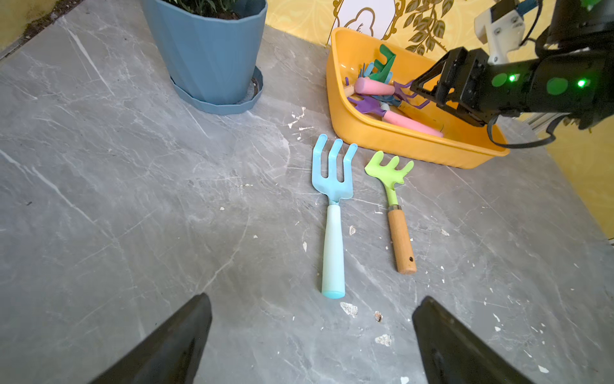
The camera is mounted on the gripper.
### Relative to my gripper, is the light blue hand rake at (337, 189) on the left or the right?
right

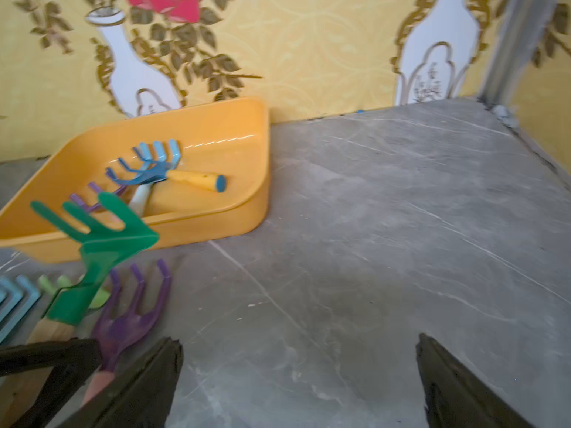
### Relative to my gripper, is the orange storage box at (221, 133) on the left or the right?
left

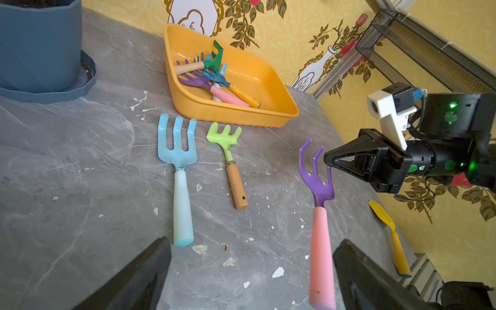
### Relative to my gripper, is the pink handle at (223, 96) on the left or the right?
left

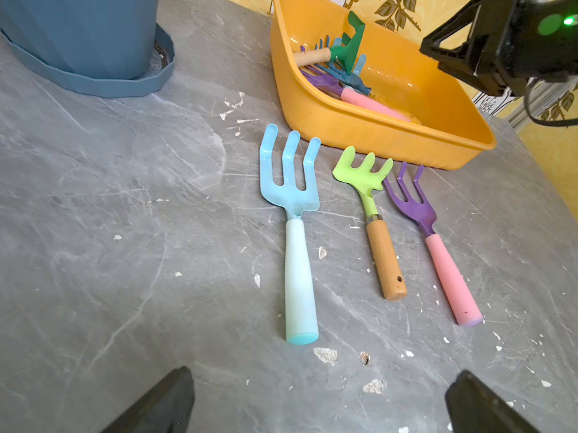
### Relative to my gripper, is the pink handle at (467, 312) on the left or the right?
right

